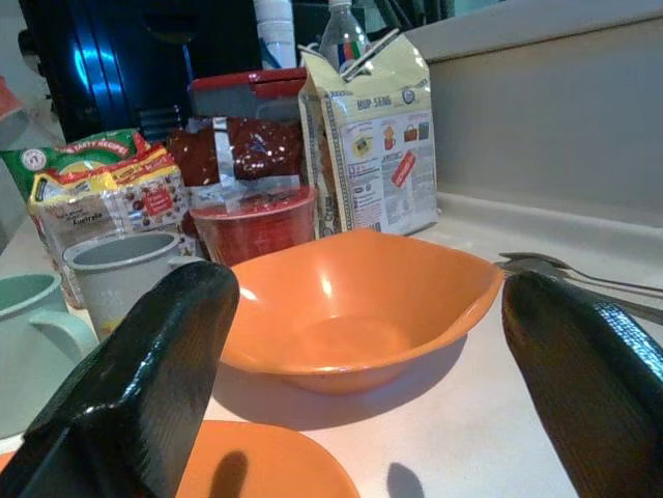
Looking at the spot at pixel [534, 233] and the bowl seen at [357, 312], the one further back is the spot at pixel [534, 233].
The distance between the lens and the spot at pixel [157, 221] is 0.438 m.
Between the spot at pixel [395, 442] and the spot at pixel [581, 50], the one more in the foreground is the spot at pixel [395, 442].
Straight-line distance, the bowl seen at [357, 312] to the spot at pixel [395, 442]: 0.132 m.
